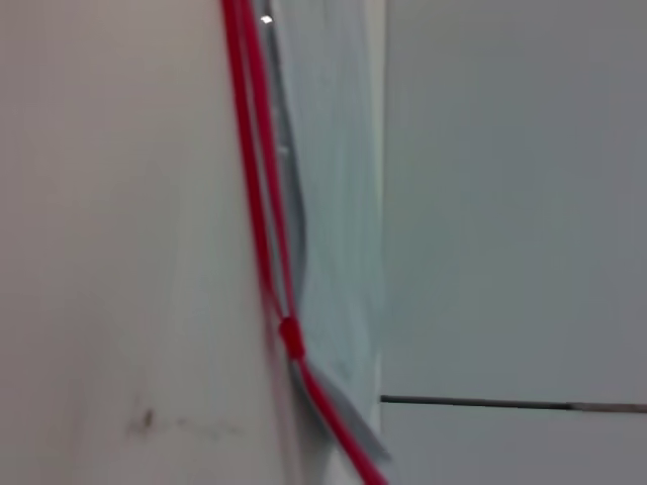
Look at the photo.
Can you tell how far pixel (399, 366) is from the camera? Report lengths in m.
roughly 0.394 m
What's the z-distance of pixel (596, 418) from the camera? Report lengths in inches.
roughly 14.4 in
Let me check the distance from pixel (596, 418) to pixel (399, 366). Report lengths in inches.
roughly 4.7 in
